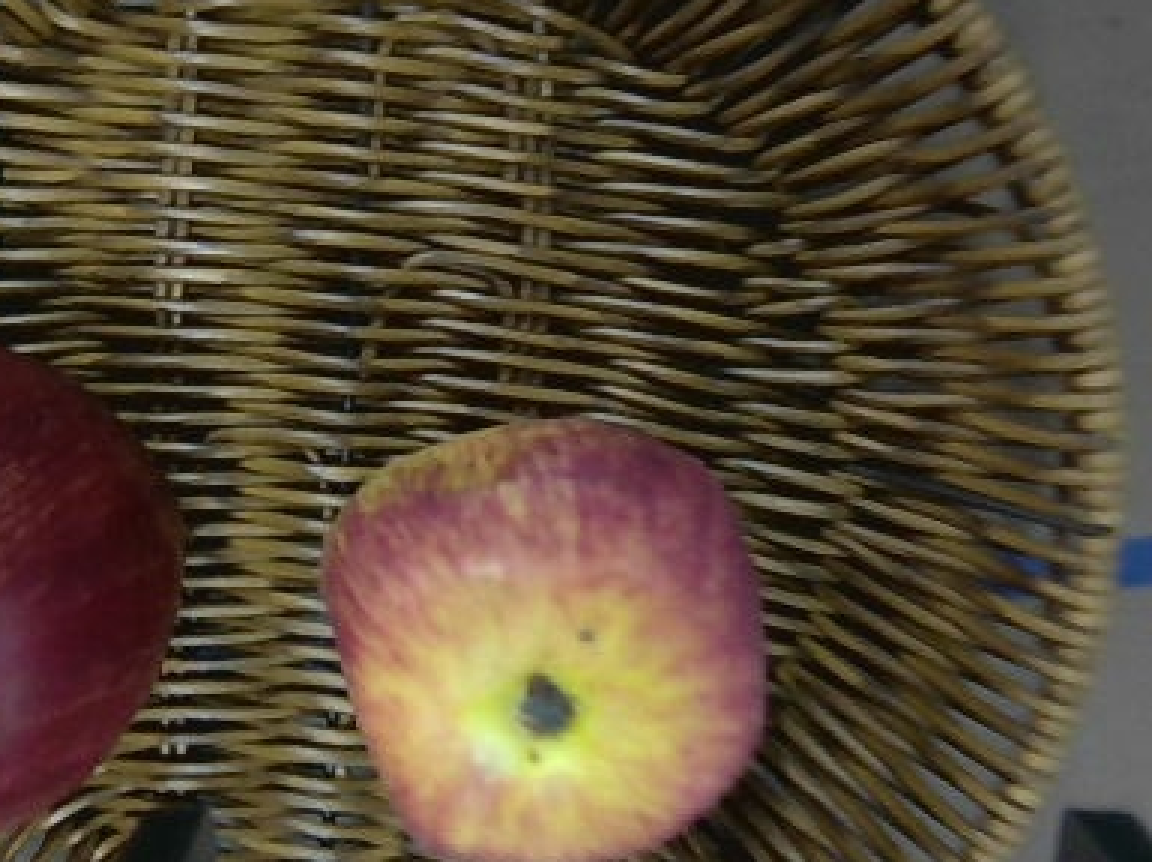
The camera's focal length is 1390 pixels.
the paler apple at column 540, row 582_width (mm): 61
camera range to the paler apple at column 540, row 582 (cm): 19.3
